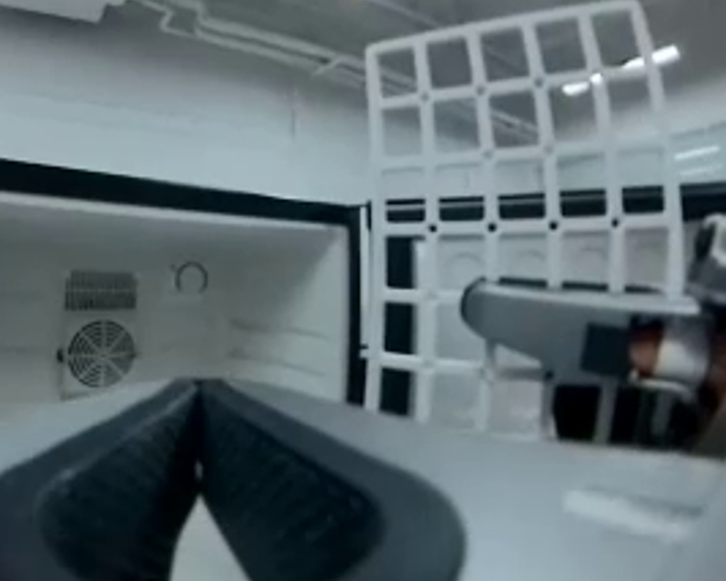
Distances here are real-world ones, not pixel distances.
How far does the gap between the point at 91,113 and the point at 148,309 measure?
8.204ft

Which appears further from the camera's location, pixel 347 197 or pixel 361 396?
pixel 347 197

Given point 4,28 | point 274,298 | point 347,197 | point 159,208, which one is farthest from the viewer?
point 347,197

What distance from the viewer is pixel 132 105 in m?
2.305

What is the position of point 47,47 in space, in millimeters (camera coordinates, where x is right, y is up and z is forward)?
(-1960, 1572, 1811)

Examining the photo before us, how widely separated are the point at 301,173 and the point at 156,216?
10.707 feet

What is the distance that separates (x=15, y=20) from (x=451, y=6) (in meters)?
3.907

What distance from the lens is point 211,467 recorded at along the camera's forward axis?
10.8cm

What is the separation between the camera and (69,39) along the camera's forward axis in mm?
1907

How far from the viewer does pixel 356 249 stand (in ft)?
1.428

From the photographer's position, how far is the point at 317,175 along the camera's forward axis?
3.509 meters

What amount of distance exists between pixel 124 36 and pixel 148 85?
16.75 inches

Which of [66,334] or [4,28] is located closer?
[66,334]

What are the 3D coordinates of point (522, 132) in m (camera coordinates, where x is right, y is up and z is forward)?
(2.104, 1.848, 5.260)

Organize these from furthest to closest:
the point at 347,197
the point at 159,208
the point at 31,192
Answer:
1. the point at 347,197
2. the point at 159,208
3. the point at 31,192

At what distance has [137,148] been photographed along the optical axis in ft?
7.820

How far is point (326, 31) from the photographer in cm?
305.9

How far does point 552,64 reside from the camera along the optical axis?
4503mm

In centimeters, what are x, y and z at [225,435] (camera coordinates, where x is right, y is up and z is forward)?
(-3.2, -3.8, 10.3)

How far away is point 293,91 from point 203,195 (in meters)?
3.374

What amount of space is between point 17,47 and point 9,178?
2825 millimetres

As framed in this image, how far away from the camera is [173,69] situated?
2.480m

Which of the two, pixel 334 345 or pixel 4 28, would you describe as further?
pixel 4 28
